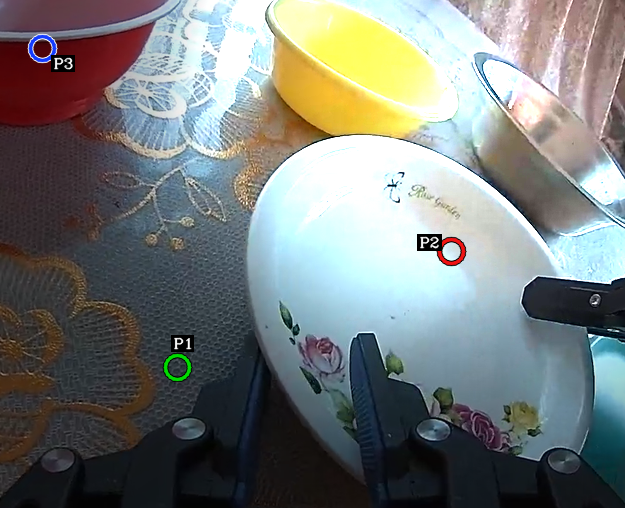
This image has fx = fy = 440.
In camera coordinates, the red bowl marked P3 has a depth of 10.4 cm.
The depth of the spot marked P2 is 19.6 cm.
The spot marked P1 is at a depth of 12.1 cm.
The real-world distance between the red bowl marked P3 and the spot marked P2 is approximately 18.5 cm.
